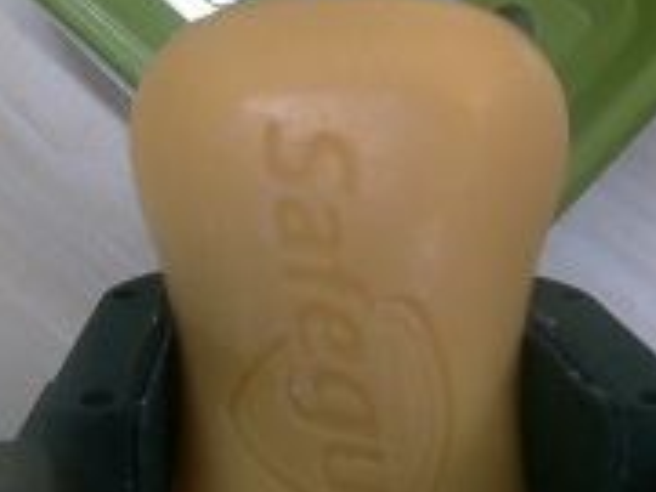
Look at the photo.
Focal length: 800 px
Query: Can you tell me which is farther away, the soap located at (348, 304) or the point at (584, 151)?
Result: The point at (584, 151).
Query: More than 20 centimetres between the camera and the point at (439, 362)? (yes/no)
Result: No.
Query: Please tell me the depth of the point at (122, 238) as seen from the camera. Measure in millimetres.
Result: 176 millimetres.
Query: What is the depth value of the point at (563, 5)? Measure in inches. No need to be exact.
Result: 7 inches.
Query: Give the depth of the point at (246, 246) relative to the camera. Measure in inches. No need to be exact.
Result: 3 inches.
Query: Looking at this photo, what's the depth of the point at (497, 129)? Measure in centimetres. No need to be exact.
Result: 8 centimetres.
